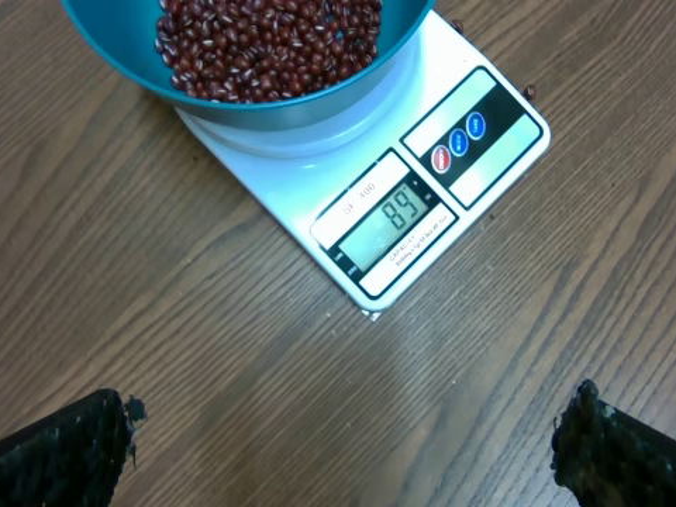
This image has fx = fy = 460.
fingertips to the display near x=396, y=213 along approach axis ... 7 inches
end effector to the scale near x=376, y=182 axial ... 7 inches
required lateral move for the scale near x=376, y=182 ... Right
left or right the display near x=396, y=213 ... Right
